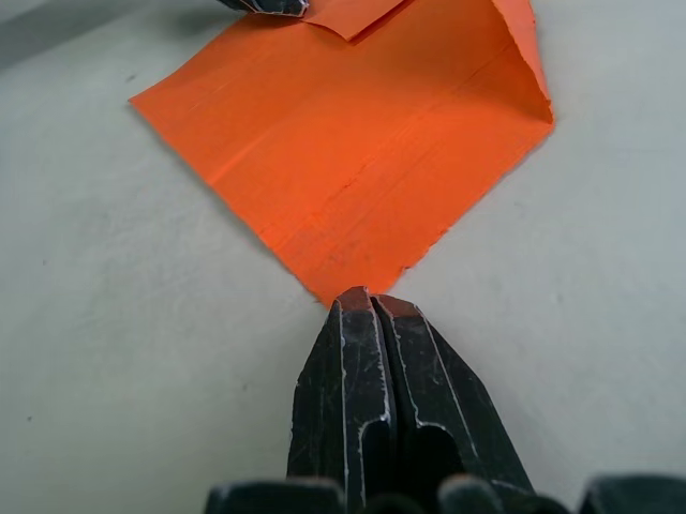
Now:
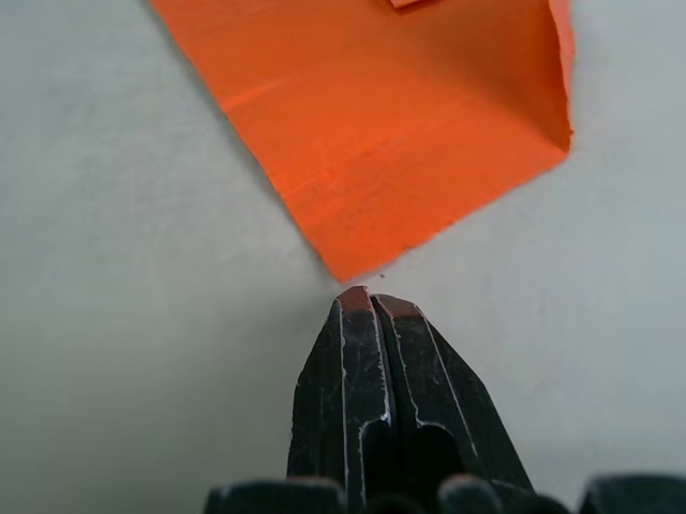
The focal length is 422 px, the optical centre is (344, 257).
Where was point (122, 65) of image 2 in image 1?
[123, 172]
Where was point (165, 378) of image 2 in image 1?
[195, 453]
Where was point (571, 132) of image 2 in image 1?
[548, 102]
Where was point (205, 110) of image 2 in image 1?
[196, 190]
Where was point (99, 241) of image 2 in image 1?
[122, 335]
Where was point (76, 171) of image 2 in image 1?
[97, 276]
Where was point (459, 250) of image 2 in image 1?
[457, 256]
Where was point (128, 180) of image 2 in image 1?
[139, 272]
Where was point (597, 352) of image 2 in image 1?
[636, 329]
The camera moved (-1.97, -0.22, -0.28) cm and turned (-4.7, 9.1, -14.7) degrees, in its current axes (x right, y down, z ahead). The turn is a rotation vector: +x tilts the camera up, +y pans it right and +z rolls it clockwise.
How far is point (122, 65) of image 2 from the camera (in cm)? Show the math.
In image 1: (123, 172)
Lens distortion: small
Without the rotation = (123, 172) rotated by (4.7, -9.1, 14.7) degrees = (61, 55)
Parallax in x = 61 - 122 = -61 px
Pixels from centre = 61 - 344 = -283 px
Depth = (focal length · move right - pixels from centre · move ahead) / parallax = (422 · (-1.97) - (-283) · (-0.28)) / (-61) = (-831.34 - 79.24) / (-61) = -910.58 / (-61) = 14.9 cm
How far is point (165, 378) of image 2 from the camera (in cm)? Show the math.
In image 1: (195, 453)
Lens distortion: small
Without the rotation = (195, 453) rotated by (4.7, -9.1, 14.7) degrees = (77, 372)
Parallax in x = 77 - 165 = -88 px
Pixels from centre = 77 - 344 = -267 px
Depth = (focal length · move right - pixels from centre · move ahead) / parallax = (422 · (-1.97) - (-267) · (-0.28)) / (-88) = (-831.34 - 74.76) / (-88) = -906.1 / (-88) = 10.3 cm
